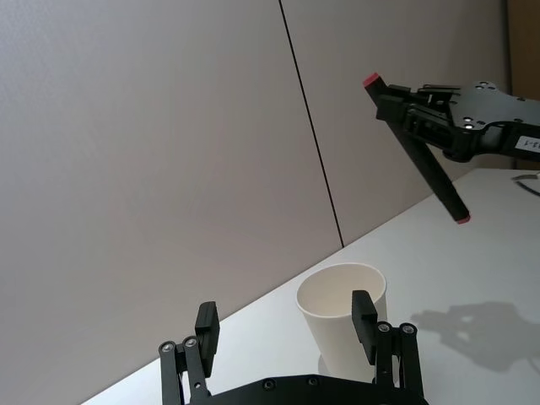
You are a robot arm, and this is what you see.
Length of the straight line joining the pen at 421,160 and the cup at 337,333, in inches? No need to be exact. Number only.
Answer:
6
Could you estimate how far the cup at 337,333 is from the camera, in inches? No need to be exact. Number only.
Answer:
12
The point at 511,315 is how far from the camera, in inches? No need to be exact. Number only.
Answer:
15
